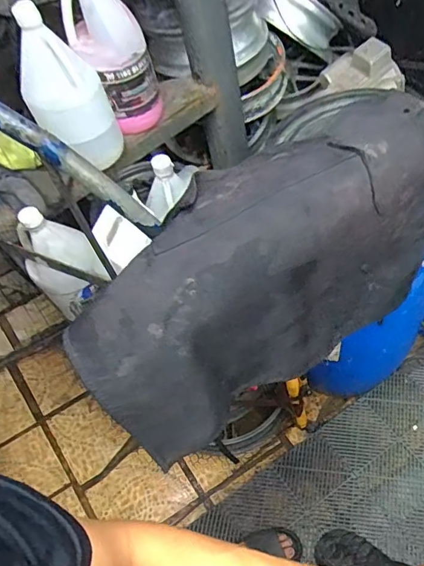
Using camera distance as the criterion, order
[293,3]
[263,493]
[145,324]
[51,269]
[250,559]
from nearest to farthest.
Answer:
[250,559] → [145,324] → [51,269] → [263,493] → [293,3]

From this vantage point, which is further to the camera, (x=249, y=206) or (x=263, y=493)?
(x=263, y=493)

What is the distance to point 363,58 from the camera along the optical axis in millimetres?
1350

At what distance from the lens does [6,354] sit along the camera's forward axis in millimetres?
1848

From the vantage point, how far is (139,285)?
0.54m

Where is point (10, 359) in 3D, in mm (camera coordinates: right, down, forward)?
(-726, 311, 1836)

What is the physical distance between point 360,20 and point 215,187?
118.4cm

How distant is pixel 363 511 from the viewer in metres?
1.20

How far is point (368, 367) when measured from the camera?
1.30 metres

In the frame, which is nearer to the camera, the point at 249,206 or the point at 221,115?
the point at 249,206

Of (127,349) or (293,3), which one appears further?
(293,3)

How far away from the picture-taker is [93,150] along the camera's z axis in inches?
44.31

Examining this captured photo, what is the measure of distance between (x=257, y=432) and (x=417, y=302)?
0.64 m

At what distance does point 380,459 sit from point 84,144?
1.14 meters

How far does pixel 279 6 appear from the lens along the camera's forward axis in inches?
57.91

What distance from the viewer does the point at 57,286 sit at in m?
1.09

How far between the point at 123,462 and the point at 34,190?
849mm

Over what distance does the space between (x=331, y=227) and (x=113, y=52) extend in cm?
75.5

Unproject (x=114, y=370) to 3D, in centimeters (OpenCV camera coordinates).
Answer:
(-10.4, 10.1, 51.9)

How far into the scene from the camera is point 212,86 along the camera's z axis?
1252mm

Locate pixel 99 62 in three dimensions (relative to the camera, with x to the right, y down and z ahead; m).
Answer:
(-0.210, -0.424, 1.137)

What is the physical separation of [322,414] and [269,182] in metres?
1.07

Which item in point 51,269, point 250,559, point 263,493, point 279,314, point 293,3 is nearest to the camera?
point 250,559
